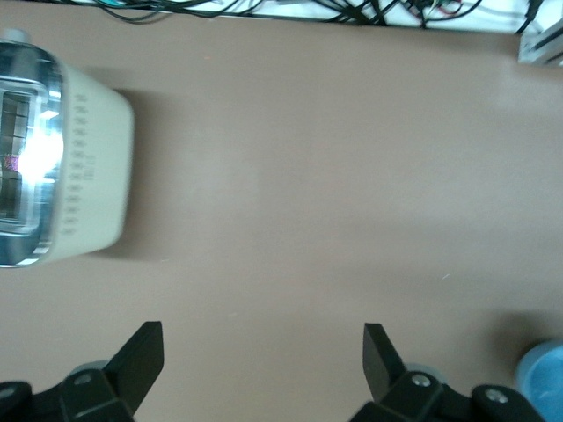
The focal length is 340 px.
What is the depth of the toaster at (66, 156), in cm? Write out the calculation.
Real size: about 23.4 cm
Opposite edges: (66, 63), (66, 257)
Apparent size = 257 - 63 = 194 px
Depth = focal length * real size / apparent size = 340 * 23.4 / 194 = 41.0 cm
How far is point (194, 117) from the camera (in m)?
0.534
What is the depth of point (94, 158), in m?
0.440
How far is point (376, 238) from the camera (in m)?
0.529
